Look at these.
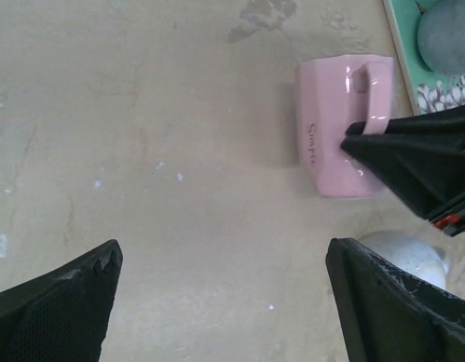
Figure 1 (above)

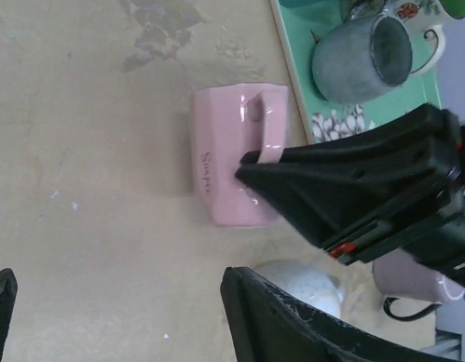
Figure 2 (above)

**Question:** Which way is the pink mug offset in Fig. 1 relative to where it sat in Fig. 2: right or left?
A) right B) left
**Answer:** A)

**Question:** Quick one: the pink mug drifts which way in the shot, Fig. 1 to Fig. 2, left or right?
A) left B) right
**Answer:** A)

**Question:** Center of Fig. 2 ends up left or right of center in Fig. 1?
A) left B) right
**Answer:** B)

